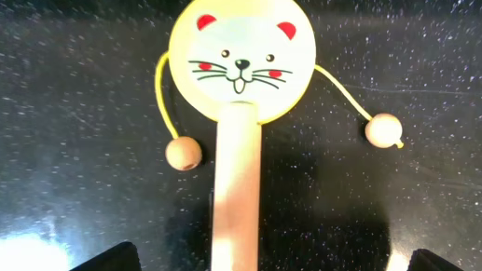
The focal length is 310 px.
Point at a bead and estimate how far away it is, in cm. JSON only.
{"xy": [184, 154], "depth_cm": 10.9}
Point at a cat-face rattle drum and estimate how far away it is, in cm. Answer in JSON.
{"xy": [238, 127], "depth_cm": 10.6}
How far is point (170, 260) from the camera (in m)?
0.119
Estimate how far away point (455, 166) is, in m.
0.116
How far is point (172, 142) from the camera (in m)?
0.111
